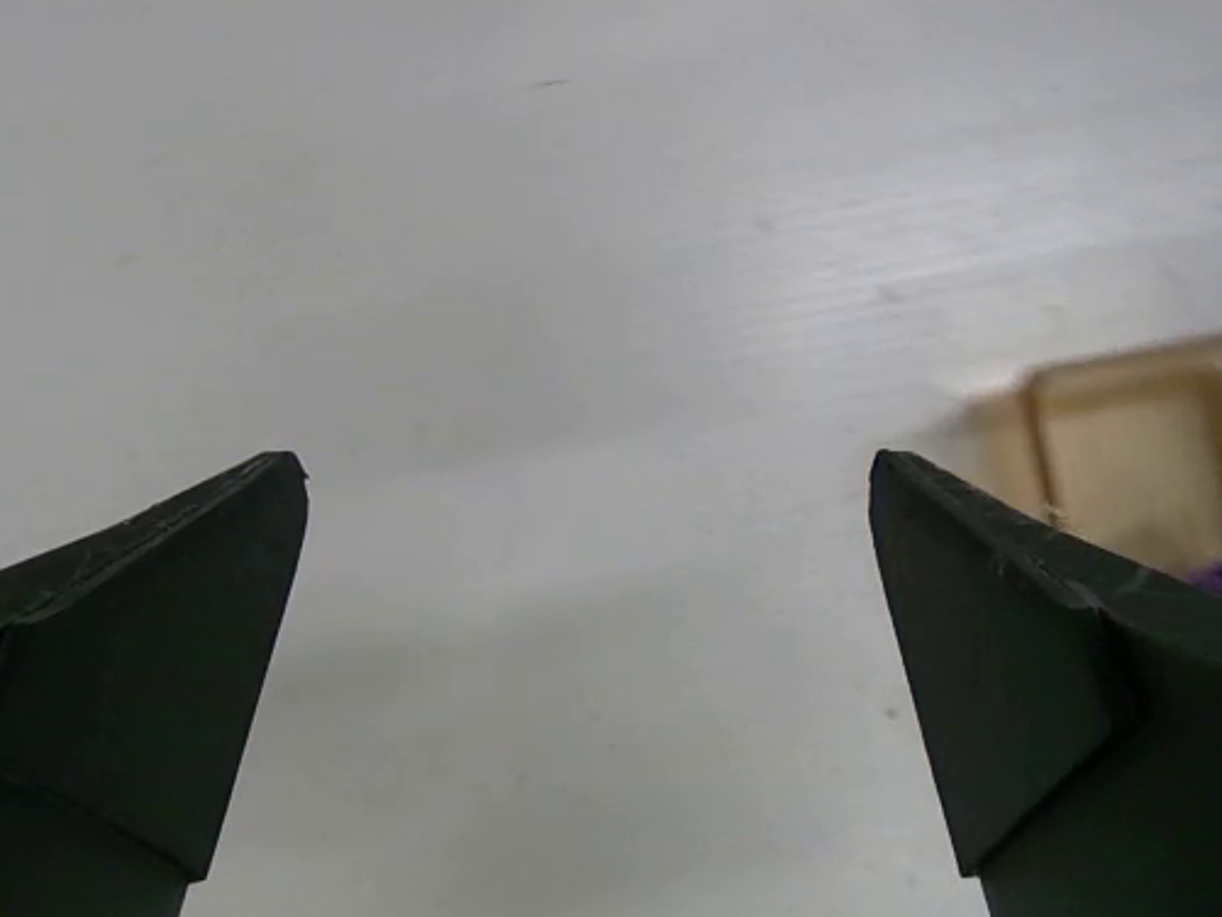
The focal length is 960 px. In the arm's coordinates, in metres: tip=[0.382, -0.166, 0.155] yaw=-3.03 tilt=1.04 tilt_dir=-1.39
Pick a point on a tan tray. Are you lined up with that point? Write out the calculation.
Tan tray: pixel (1159, 440)
Going straight down, the gripper lands at: (649, 486)
Gap right in the picture ≈ 0.146 m
Gap up in the picture ≈ 0.012 m
Picture right, in the arm's axes = (cos(yaw), sin(yaw)) = (cos(-3.03), sin(-3.03)) = (-0.994, -0.111)
Picture up, in the arm's axes = (-sin(yaw), cos(yaw)) = (0.111, -0.994)
Move = gap right * picture right + gap up * picture up = 0.146 * (-0.994, -0.111) + 0.012 * (0.111, -0.994) = (-0.144, -0.028) m
Goal = tip + move = (0.382, -0.166) + (-0.144, -0.028) = (0.238, -0.194) m
Distance to move = sqrt((-0.144)^2 + (-0.028)^2) = 0.147 m
Lined up (within 0.02 m)? 0.147 >= 0.02, so no
